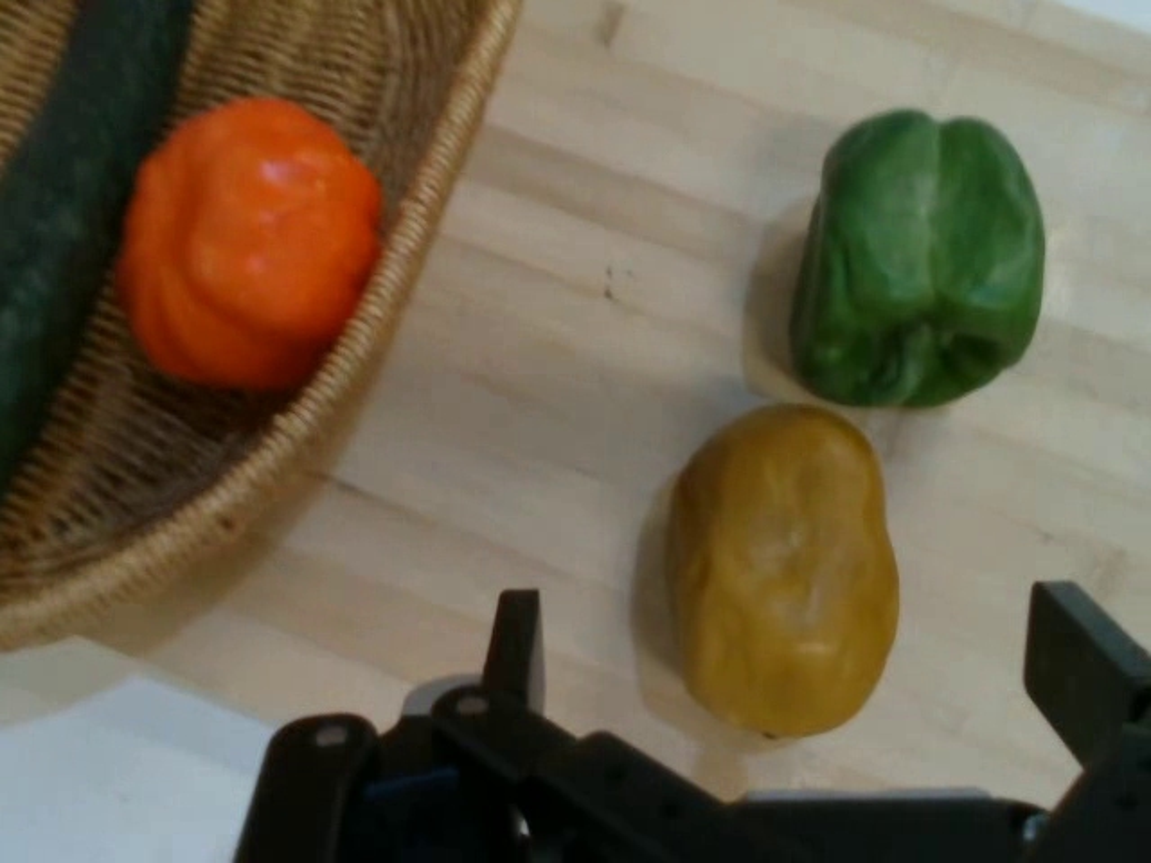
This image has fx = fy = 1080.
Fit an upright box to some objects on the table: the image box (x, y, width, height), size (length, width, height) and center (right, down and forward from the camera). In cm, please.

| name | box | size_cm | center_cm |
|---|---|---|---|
| yellow potato | [667, 406, 232, 331] | [8.6, 5.5, 5.2] | [5.4, 4.0, 30.4] |
| green bell pepper | [790, 110, 255, 296] | [7.5, 6.2, 6.2] | [9.9, -4.8, 33.6] |

